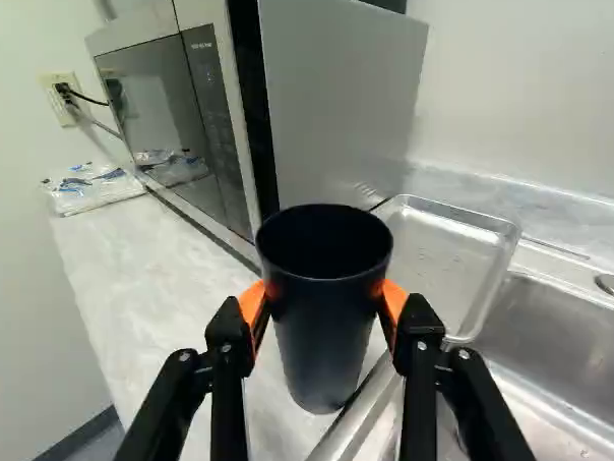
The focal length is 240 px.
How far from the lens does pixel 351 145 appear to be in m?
0.35

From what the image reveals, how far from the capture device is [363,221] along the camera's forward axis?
0.16m

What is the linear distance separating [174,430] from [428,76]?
2.014 feet

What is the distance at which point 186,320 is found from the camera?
12.58 inches

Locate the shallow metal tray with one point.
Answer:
(445, 251)

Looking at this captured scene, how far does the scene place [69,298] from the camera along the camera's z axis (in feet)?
2.47

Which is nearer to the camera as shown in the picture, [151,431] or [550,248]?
[151,431]

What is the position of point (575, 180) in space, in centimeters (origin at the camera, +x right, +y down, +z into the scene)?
(45.0, -8.4, 37.4)

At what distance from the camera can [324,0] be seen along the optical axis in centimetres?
23.9

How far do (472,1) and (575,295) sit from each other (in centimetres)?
48.9

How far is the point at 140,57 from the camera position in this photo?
1.082ft

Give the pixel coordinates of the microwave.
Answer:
(338, 93)

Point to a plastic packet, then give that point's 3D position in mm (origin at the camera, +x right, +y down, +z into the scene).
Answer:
[91, 186], at (-505, -102, 599)

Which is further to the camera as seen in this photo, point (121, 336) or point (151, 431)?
point (121, 336)

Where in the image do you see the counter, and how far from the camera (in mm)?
[155, 282], 382 mm

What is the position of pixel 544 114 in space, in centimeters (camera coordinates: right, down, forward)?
(39.0, -19.1, 37.5)

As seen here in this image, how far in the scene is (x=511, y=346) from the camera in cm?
38.1

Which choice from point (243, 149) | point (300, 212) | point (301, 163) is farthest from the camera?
point (301, 163)

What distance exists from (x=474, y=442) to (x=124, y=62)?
1.827 ft

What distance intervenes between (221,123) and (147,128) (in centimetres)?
26.0

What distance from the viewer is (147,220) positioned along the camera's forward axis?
1.757ft
